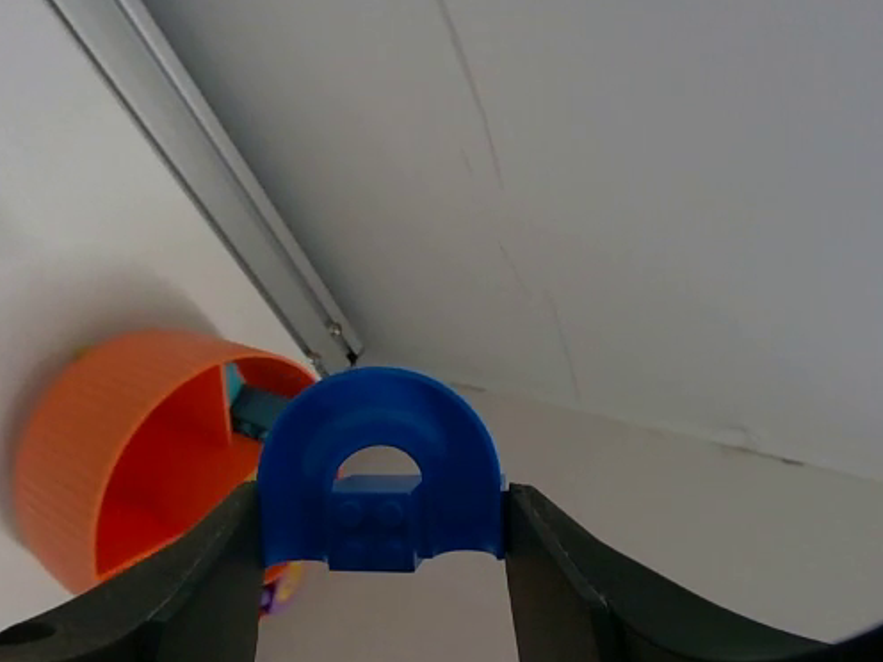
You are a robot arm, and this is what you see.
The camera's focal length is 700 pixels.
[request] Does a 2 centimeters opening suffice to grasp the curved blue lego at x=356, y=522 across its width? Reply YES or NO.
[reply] NO
